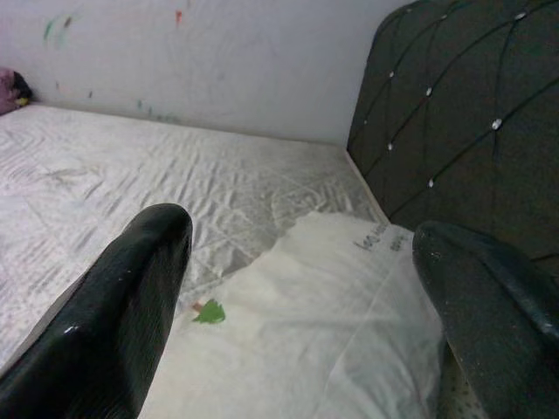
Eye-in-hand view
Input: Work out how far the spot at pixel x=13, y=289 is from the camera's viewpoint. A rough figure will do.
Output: 60 cm
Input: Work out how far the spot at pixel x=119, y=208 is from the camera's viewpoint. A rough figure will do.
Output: 85 cm
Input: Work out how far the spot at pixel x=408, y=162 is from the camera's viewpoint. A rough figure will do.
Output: 93 cm
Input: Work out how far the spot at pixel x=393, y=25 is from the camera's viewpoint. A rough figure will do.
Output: 115 cm
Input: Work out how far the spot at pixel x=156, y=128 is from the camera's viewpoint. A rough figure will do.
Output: 134 cm
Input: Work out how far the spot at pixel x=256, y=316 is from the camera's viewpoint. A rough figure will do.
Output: 43 cm
